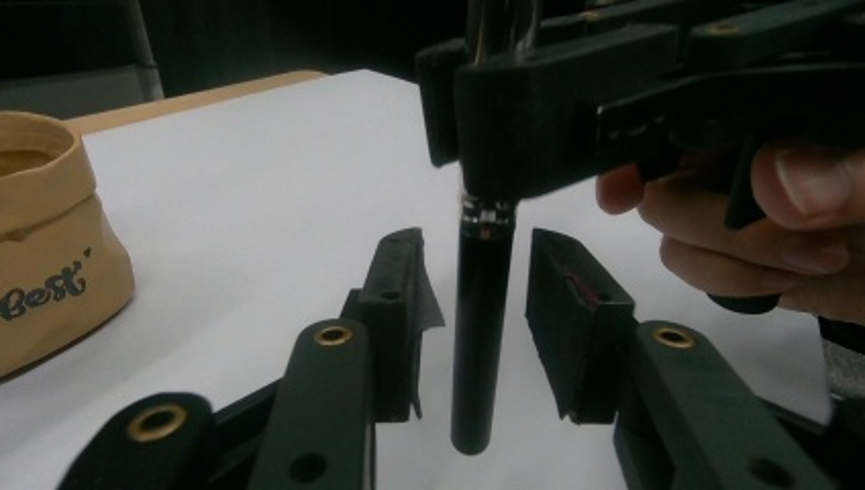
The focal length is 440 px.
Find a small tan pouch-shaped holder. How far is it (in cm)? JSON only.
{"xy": [68, 282], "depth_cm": 16.8}
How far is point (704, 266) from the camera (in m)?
0.151
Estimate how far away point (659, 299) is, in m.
0.252
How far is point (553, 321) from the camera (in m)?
0.086
